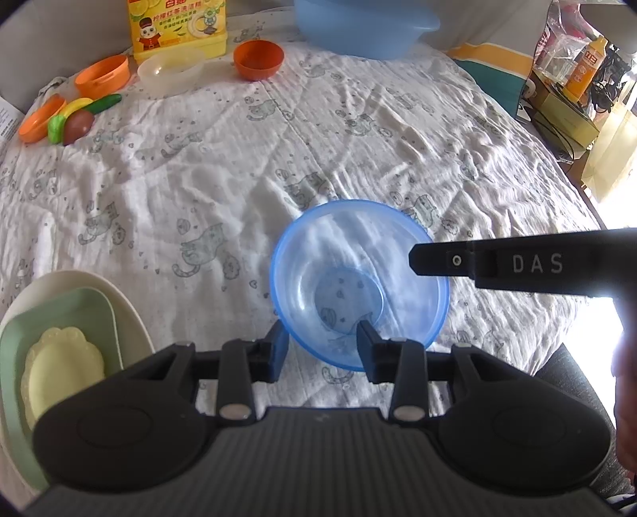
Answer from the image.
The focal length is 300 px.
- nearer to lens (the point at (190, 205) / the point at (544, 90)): The point at (190, 205).
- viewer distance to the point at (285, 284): 16.3 cm.
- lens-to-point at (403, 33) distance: 34.1 cm.
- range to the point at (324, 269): 20.7 cm.
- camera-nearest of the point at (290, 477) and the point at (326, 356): The point at (290, 477).
